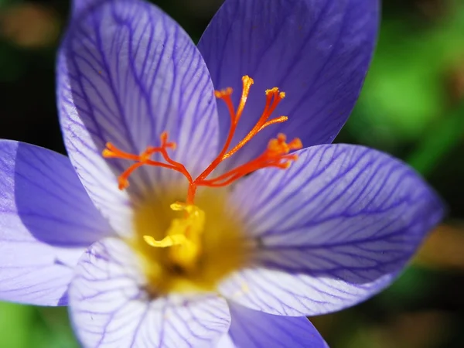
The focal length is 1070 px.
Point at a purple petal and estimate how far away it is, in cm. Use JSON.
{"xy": [329, 230], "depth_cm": 11.7}
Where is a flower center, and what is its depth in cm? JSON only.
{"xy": [195, 216], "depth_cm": 12.5}
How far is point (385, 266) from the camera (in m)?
0.111
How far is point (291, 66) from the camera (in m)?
0.120
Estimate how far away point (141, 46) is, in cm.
11.5
